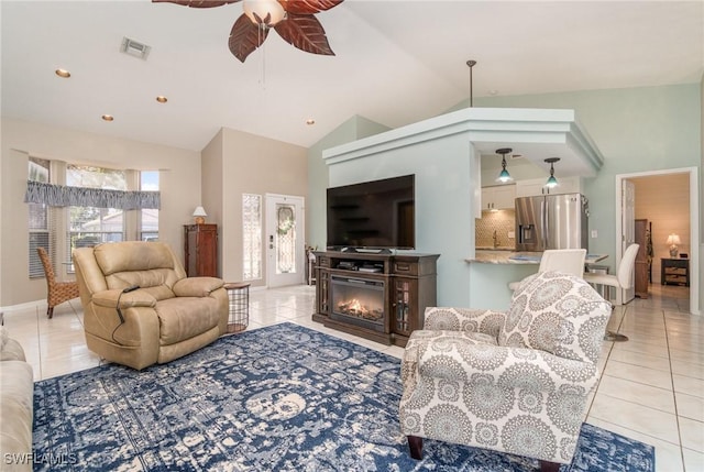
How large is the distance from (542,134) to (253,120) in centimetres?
481

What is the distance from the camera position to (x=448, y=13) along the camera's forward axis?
3398 millimetres

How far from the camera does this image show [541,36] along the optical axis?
12.0 ft

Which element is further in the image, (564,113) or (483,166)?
(483,166)

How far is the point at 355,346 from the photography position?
320 centimetres

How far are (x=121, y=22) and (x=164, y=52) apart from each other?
1.75 ft

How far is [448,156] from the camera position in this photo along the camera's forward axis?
345cm

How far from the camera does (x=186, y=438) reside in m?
1.72

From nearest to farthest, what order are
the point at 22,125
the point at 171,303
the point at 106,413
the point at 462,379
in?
the point at 462,379
the point at 106,413
the point at 171,303
the point at 22,125

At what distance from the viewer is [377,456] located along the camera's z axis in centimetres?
159

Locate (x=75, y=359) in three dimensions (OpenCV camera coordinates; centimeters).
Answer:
(-255, 114, 285)

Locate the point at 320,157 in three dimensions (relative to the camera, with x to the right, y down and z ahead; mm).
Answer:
(-713, -1776, 7020)

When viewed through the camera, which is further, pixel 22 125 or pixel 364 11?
pixel 22 125

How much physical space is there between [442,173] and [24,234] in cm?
639

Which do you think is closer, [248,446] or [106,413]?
[248,446]

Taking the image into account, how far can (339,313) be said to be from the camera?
12.5 feet

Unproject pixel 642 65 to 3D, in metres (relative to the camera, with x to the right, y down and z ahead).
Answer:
(3.85, -2.26, 4.09)

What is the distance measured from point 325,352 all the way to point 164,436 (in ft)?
4.90

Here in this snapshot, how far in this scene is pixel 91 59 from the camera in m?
3.90

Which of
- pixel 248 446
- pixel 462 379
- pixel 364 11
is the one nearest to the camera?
pixel 462 379

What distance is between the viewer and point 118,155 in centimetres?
566

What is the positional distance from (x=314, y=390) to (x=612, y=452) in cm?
176

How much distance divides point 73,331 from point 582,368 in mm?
4940
